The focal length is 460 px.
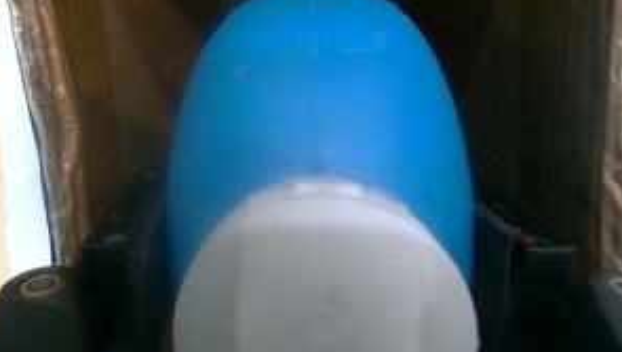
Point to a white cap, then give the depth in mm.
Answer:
(325,304), 59 mm

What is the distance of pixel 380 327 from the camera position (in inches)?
2.34

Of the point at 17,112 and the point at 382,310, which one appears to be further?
the point at 17,112

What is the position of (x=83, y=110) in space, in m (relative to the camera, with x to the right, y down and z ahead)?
(-0.045, -0.013, 0.085)

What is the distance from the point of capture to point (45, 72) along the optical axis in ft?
0.250

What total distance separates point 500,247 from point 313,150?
1.40 inches

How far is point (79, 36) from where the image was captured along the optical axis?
8.6 centimetres

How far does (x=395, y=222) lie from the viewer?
62 millimetres

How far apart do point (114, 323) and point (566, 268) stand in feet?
0.232

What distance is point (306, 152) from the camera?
7.3 centimetres

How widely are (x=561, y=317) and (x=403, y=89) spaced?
0.043m

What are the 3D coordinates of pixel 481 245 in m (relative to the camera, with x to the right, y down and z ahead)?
(0.030, 0.012, 0.086)

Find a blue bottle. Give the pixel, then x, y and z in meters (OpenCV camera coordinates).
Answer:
(319, 112), at (0.001, -0.010, 0.075)

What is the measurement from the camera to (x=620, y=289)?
70 millimetres

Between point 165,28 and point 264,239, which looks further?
point 165,28

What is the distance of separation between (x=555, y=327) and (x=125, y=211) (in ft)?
0.238

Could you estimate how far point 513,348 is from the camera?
0.262 feet

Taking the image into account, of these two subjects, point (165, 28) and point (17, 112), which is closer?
point (165, 28)

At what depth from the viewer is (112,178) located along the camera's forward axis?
7.9 cm
